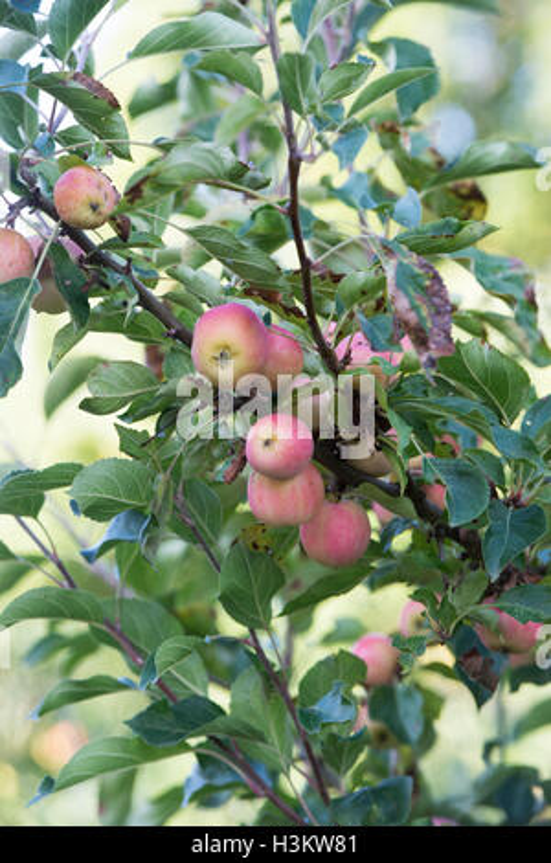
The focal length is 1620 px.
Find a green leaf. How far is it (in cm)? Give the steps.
Pixel: (111, 759)
Opposite edges: (59, 773), (186, 746)
Span in pixels = sqrt((186 - 59)^2 + (773 - 746)^2) = 130 px
Actual span ≈ 9.7 cm
Distance from the camera = focal length * actual span / span in pixels = 1620 * 9.7 / 130 = 120.9 cm
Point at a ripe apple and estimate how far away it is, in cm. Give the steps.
Pixel: (48, 278)
Opposite edges: (46, 313), (61, 239)
Span in pixels = sqrt((61 - 46)^2 + (313 - 239)^2) = 76 px
Actual span ≈ 5.3 cm
Distance from the camera = focal length * actual span / span in pixels = 1620 * 5.3 / 76 = 113.0 cm
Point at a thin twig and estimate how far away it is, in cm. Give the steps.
Pixel: (292, 715)
Opposite edges: (252, 630), (329, 801)
Span in pixels = sqrt((329 - 252)^2 + (801 - 630)^2) = 188 px
Actual span ≈ 14.5 cm
Distance from the camera = focal length * actual span / span in pixels = 1620 * 14.5 / 188 = 124.9 cm
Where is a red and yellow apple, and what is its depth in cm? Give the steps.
Pixel: (230, 344)
Opposite edges: (208, 377), (250, 309)
Span in pixels = sqrt((250 - 208)^2 + (377 - 309)^2) = 80 px
Actual span ≈ 5.2 cm
Distance from the camera = focal length * actual span / span in pixels = 1620 * 5.2 / 80 = 105.3 cm
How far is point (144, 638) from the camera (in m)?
1.30
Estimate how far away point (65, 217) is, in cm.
103.7
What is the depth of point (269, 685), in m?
1.29
